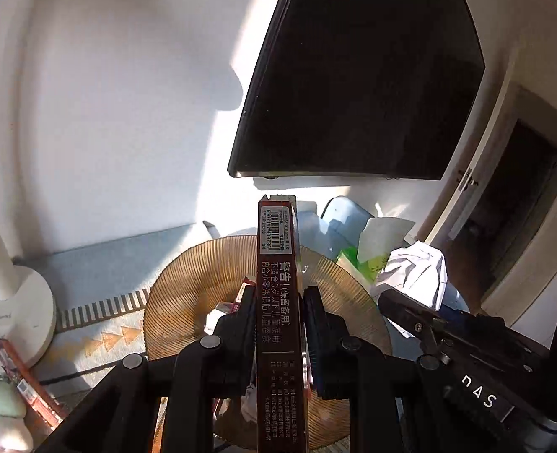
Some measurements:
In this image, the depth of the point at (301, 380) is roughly 8.7 cm.
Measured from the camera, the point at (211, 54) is 26.8 cm away.
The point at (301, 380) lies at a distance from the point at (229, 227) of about 40.7 cm.
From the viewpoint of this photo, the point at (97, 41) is 17.0 cm away.
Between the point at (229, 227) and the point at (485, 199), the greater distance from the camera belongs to the point at (485, 199).
